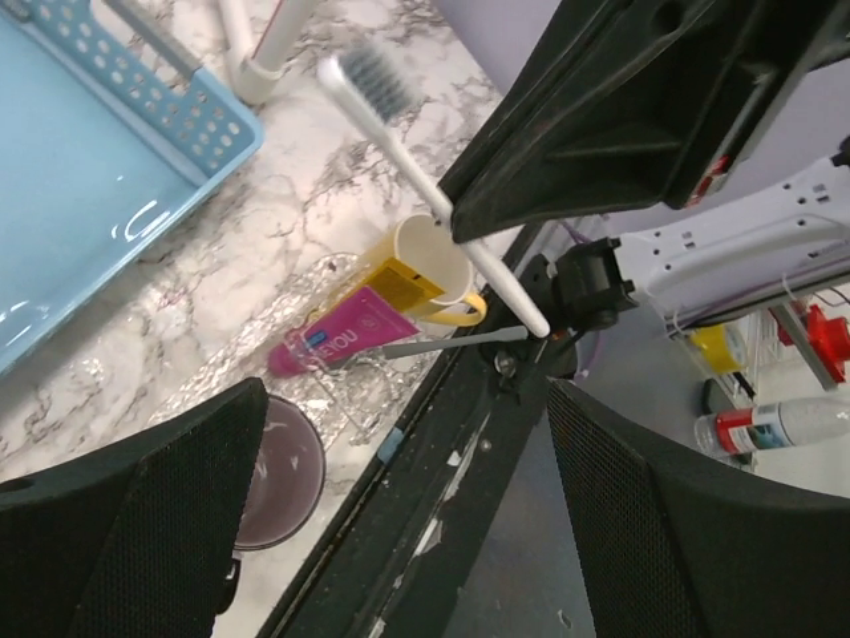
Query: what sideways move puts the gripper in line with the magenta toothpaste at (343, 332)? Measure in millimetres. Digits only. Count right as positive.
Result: -49
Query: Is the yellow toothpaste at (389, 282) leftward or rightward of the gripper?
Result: left
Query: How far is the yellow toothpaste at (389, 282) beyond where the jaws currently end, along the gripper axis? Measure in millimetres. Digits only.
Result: 161
